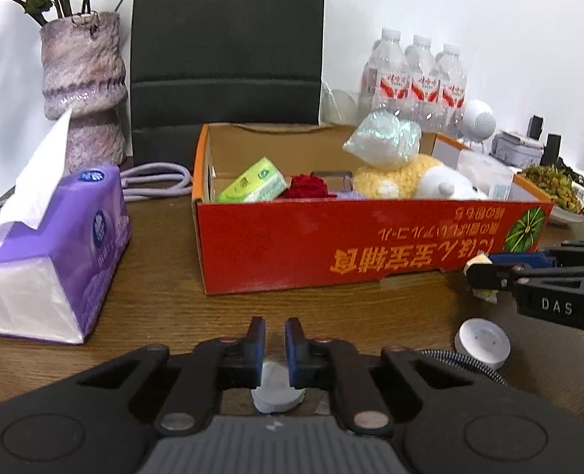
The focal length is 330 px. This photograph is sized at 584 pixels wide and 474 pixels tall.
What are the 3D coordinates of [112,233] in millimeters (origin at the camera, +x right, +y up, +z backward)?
(-137, 4, -228)

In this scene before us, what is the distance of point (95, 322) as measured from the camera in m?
0.19

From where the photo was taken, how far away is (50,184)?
161 mm

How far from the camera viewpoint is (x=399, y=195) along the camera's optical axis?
30.8 cm

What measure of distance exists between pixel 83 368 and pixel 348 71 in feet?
1.84

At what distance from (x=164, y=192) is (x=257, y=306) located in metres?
0.20

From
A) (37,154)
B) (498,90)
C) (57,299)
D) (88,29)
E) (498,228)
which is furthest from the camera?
(498,90)

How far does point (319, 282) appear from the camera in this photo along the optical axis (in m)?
0.23

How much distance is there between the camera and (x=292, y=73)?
398 millimetres

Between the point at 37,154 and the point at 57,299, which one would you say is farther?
the point at 37,154

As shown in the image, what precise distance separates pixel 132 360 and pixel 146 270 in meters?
0.17

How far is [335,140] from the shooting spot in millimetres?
414

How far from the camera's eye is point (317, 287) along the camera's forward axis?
239mm

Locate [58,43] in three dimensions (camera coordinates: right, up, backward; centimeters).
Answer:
(-30.4, 26.1, -29.9)

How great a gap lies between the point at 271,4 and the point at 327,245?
1.109ft

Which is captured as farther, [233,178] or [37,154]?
[233,178]

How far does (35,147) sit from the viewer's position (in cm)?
46.4

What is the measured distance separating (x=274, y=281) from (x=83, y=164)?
0.37m

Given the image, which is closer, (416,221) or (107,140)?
(416,221)

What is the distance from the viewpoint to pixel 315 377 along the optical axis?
9.2 cm

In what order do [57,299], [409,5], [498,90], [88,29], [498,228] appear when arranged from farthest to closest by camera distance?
[498,90], [409,5], [88,29], [498,228], [57,299]

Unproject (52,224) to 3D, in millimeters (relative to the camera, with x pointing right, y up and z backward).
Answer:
(-135, 8, -152)

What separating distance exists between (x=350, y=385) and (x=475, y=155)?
316 millimetres
